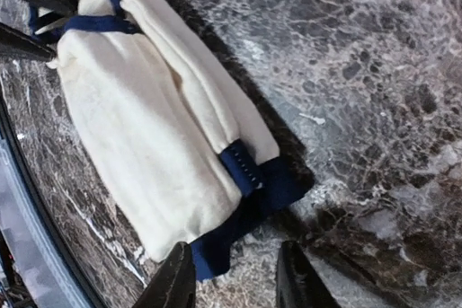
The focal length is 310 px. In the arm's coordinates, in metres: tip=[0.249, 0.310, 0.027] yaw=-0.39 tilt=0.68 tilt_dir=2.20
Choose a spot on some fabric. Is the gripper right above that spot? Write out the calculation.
Fabric: at (182, 149)
Spot straight below the gripper: (262, 244)
Error right in the picture ≈ -0.014 m
Error up in the picture ≈ 0.041 m
Picture right, in the arm's axes = (cos(yaw), sin(yaw)) = (cos(-0.39), sin(-0.39)) = (0.925, -0.380)
Picture up, in the arm's axes = (-sin(yaw), cos(yaw)) = (0.380, 0.925)
Move = error right * picture right + error up * picture up = -0.014 * (0.925, -0.380) + 0.041 * (0.380, 0.925) = (0.003, 0.043) m
Goal = tip + move = (0.249, 0.310) + (0.003, 0.043) = (0.252, 0.353) m
Length of the move = sqrt(0.003^2 + 0.043^2) = 0.043 m
Lined up (within 0.02 m)? 0.043 >= 0.02, so no
